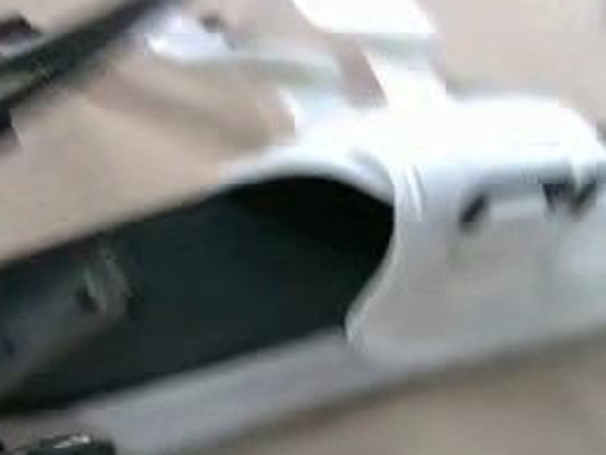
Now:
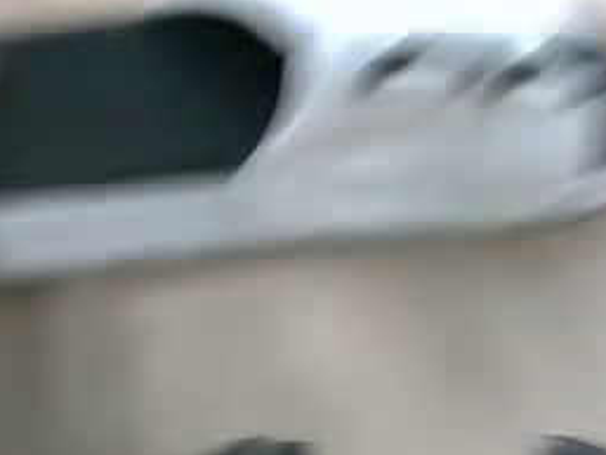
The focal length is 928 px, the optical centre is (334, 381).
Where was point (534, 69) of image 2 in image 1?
[596, 182]
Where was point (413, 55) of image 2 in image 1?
[501, 185]
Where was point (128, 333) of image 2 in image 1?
out of view
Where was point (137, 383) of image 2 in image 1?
out of view
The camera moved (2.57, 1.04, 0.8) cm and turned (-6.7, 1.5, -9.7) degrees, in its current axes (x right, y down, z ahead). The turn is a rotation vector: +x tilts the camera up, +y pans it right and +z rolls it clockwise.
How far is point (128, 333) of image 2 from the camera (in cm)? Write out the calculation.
In image 1: out of view, so can't triangulate
Depth ≈ 23.7 cm
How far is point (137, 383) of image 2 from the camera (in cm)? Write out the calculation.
In image 1: out of view, so can't triangulate
Depth ≈ 22.9 cm
